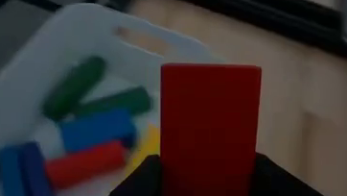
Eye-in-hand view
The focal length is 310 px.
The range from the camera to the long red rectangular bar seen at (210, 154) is 9.3 centimeters.
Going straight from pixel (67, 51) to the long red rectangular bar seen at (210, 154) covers 23.3 centimeters.
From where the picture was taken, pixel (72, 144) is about 25.8 centimeters away.
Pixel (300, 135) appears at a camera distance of 32.8 centimeters.
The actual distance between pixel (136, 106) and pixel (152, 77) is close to 3.1 centimeters.
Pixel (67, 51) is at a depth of 29.1 centimeters.
